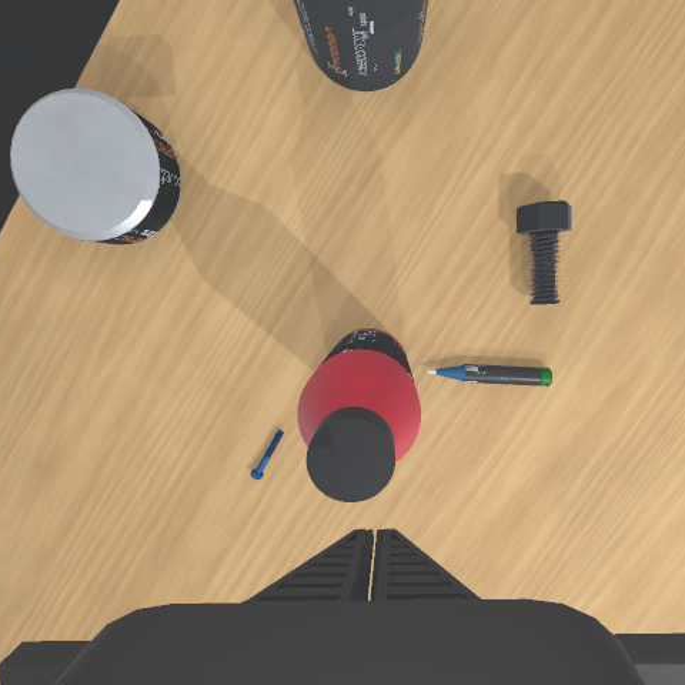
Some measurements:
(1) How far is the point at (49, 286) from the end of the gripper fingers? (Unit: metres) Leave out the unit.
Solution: 0.298
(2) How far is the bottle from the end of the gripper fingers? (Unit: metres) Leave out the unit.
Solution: 0.032
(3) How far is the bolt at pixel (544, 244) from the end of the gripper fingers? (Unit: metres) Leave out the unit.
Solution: 0.216
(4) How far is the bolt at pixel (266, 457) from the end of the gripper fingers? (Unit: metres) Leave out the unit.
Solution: 0.202
